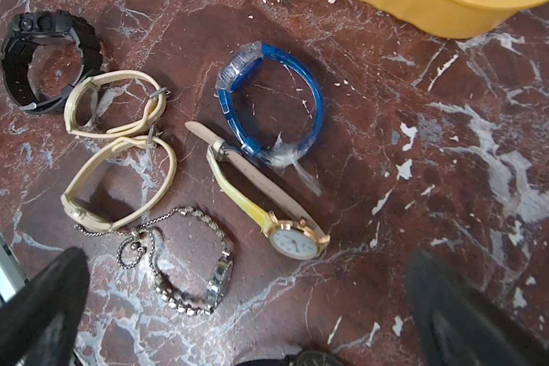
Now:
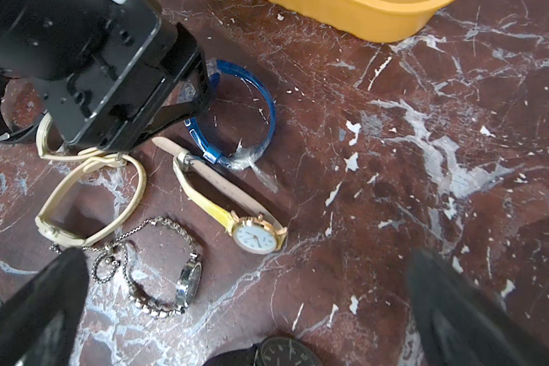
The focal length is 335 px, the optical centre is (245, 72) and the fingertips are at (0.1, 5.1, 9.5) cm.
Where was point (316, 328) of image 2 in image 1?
[354, 345]
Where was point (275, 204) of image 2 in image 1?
[316, 207]
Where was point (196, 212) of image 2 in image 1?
[229, 205]
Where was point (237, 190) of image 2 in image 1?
[276, 188]
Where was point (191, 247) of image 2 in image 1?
[223, 243]
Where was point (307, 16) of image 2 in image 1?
[363, 0]
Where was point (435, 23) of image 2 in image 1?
[513, 21]
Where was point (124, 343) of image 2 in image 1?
[147, 333]
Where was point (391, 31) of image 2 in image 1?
[461, 26]
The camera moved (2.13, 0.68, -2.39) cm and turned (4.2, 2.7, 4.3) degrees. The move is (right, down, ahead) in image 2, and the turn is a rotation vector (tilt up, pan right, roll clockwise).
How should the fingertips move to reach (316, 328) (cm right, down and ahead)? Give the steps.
In image 1: (354, 345)
Lens distortion: small
Without the rotation = (354, 345) rotated by (-4.2, -2.7, -4.3) degrees = (365, 374)
Shift in x = 365 - 316 = 49 px
Pixels from centre = 365 - 245 = 120 px
Depth = (focal length * move right - pixels from centre * move ahead) / shift = (335 * 2.13 - 120 * (-2.39)) / 49 = (713.55 - (-286.8)) / 49 = 1000.35 / 49 = 20.4 cm
Right of the camera: about 4.4 cm
Down from the camera: about 14.6 cm
From the fingertips = (right, down, depth) - fingertips = (4.4, 14.6, 20.4) - (0.1, 5.1, 9.5) = (4.3, 9.5, 10.9) cm
If I closed now, would that point be between the fingertips? no
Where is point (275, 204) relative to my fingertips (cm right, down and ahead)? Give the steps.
In image 1: (316, 207)
Lens distortion: small
Without the rotation = (316, 207) rotated by (-4.2, -2.7, -4.3) degrees = (313, 230)
Shift in x = 313 - 275 = 38 px
Pixels from centre = 313 - 245 = 68 px
Depth = (focal length * move right - pixels from centre * move ahead) / shift = (335 * 2.13 - 68 * (-2.39)) / 38 = (713.55 - (-162.52)) / 38 = 876.07 / 38 = 23.1 cm
Right of the camera: about 2.1 cm
Down from the camera: about 8.5 cm
From the fingertips = (right, down, depth) - fingertips = (2.1, 8.5, 23.1) - (0.1, 5.1, 9.5) = (2.0, 3.4, 13.6) cm
If I closed now, would that point be between the fingertips? no
